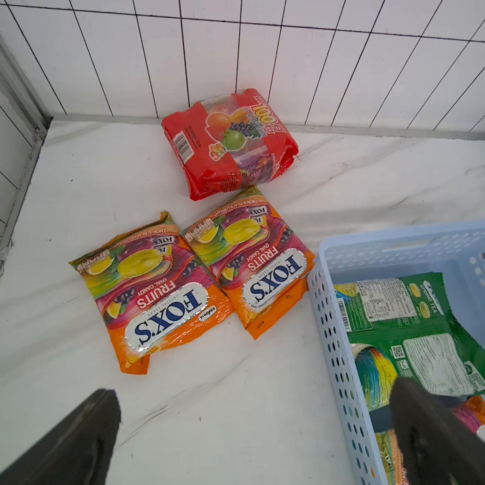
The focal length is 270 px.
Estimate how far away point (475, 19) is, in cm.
36.4
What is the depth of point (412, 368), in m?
0.288
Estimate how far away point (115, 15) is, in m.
0.347
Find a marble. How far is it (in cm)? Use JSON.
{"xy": [229, 413], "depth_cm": 29.6}
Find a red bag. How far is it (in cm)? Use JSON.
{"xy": [232, 142], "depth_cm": 37.3}
